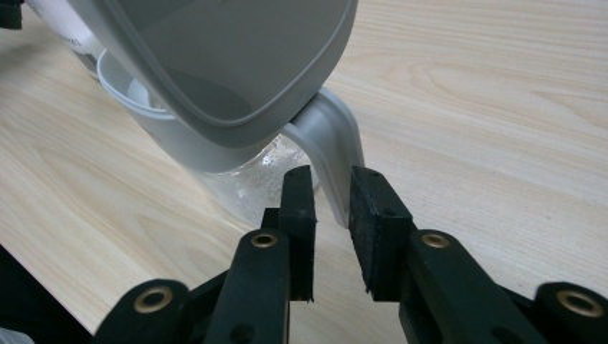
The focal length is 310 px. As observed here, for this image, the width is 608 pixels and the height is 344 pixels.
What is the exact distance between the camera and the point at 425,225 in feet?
0.562

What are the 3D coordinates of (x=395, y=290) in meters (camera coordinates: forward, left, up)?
(0.078, -0.023, -0.029)

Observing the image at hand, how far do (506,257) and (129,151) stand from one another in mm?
266

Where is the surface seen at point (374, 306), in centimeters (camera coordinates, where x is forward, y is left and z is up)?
(15.5, -3.6, -6.7)

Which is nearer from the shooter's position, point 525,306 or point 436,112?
point 525,306

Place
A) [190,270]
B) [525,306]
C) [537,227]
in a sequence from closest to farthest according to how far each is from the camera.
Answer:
1. [525,306]
2. [537,227]
3. [190,270]

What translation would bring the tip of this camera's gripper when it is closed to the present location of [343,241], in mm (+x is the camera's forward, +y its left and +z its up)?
(63, -14, -30)

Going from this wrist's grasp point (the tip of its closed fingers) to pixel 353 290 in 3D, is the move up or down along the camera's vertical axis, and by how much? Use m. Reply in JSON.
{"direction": "down", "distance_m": 0.053}

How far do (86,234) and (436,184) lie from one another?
0.767ft

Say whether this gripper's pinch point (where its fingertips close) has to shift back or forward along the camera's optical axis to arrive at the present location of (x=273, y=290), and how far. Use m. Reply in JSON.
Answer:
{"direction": "back", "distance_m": 0.055}

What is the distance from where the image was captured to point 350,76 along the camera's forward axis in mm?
243

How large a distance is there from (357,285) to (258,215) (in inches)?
2.78

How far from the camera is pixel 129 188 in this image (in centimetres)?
22.8

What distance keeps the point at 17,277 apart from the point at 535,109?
1.501 feet

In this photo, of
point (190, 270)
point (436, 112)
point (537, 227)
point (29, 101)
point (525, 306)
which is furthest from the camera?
point (29, 101)

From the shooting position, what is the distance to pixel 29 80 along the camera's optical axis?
0.337 m

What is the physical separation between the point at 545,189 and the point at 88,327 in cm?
27.1

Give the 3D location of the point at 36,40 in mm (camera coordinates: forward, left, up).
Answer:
(383, 330, 164)

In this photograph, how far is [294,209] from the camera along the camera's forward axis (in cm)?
7.9

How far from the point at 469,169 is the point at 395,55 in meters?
0.114

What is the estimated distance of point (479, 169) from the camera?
0.598 feet

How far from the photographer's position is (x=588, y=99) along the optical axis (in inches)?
7.58

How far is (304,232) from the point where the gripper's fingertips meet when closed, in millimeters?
37

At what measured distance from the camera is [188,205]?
0.210 metres

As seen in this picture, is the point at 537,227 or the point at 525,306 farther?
the point at 537,227

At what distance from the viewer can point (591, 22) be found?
8.85 inches
